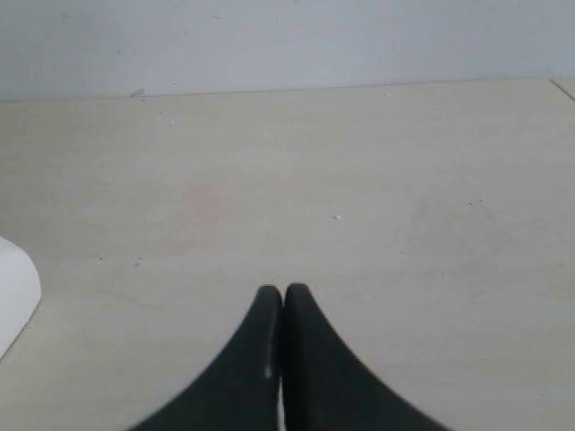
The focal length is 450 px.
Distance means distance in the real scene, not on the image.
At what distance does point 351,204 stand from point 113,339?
0.757ft

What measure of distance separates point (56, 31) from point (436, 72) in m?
0.52

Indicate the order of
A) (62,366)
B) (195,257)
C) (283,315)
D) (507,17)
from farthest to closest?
(507,17) > (195,257) > (62,366) > (283,315)

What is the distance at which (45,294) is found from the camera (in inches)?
14.11

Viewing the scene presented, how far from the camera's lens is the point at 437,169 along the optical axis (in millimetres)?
467

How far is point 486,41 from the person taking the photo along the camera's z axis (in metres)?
0.61

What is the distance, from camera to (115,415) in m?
0.28

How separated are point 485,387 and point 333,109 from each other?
0.40 m

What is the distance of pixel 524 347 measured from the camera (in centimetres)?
29.8

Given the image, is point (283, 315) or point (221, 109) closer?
point (283, 315)

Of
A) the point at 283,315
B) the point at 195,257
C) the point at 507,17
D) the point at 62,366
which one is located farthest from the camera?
the point at 507,17

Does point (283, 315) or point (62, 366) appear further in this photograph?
point (62, 366)

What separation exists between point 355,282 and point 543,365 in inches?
5.06

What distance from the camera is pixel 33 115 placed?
2.074ft

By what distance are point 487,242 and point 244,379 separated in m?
0.35

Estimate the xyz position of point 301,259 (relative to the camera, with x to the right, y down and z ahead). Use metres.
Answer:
(0.011, 0.036, 0.373)

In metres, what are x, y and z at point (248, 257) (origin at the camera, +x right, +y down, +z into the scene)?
(-0.032, 0.034, 0.379)

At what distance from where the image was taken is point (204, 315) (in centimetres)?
33.3

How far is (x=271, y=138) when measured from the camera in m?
0.54

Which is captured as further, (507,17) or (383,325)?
(507,17)

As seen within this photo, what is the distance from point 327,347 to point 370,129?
48.5 cm

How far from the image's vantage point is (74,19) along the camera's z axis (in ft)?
1.96

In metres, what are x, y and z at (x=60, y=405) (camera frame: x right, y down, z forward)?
(-0.138, 0.115, 0.285)
